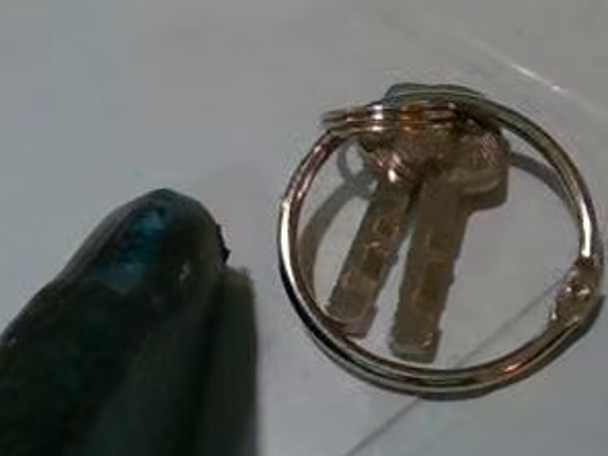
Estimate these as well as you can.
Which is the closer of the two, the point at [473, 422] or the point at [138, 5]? the point at [473, 422]
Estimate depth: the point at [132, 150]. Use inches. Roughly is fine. 5 inches
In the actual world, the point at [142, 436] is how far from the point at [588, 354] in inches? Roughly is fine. 2 inches
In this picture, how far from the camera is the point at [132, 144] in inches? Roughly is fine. 5 inches
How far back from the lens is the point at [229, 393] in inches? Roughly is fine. 4 inches
